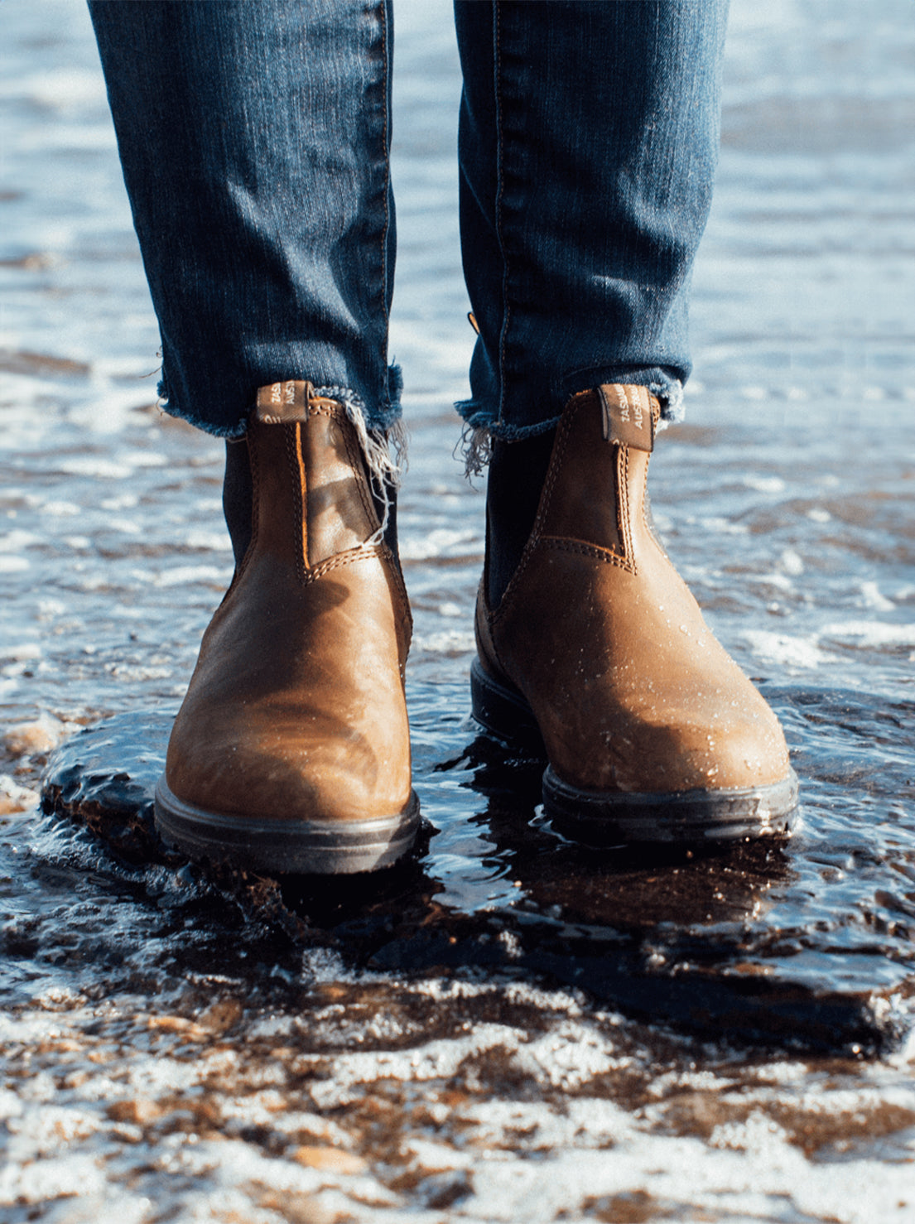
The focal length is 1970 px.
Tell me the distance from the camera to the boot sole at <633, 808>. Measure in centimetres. Its depth is about 79.1 cm.
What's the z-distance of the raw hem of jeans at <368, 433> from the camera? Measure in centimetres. Maybe 84.8 cm.
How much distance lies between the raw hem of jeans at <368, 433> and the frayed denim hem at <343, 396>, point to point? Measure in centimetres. Around 2.8 cm, point to point.
